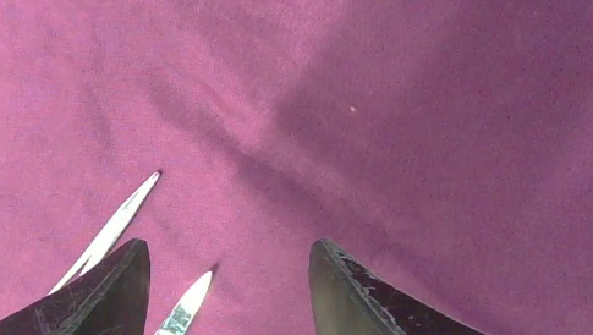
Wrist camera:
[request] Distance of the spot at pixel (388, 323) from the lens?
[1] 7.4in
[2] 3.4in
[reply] 2
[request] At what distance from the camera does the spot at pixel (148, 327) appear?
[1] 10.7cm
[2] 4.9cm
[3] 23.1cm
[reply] 3
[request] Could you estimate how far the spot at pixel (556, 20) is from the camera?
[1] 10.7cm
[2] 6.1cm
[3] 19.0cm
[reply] 3
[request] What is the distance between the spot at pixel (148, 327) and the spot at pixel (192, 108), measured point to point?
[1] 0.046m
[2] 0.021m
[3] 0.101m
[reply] 3
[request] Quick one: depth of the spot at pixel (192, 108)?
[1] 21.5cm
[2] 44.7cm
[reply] 1
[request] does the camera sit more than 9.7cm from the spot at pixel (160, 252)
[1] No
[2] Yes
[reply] 2
